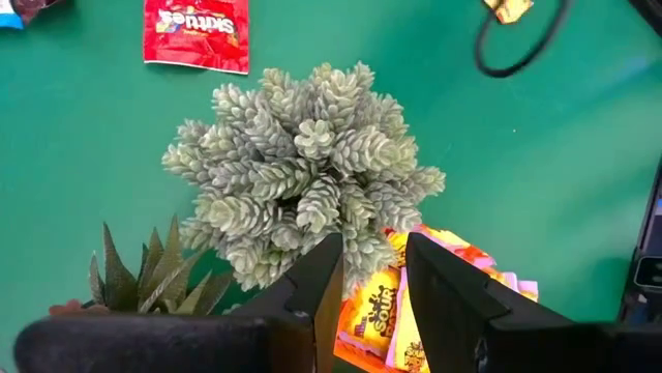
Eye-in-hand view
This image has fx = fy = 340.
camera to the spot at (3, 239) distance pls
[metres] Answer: About 0.218 m.
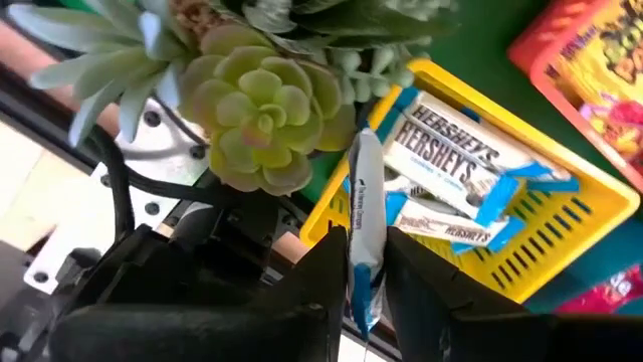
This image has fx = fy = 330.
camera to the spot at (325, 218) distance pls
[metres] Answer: About 0.196 m.
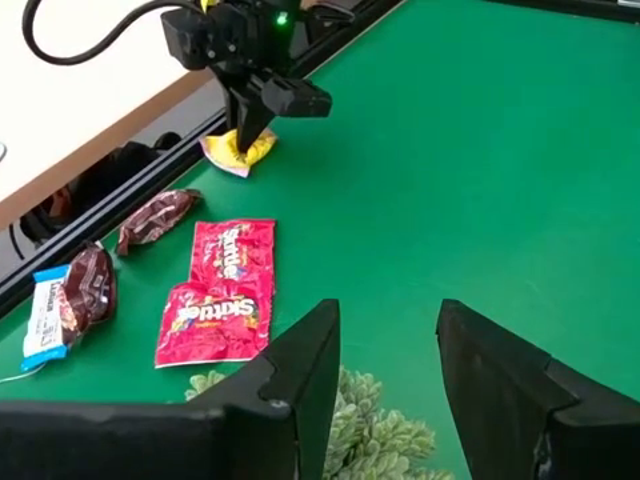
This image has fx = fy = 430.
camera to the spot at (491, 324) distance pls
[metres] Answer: About 0.084 m.
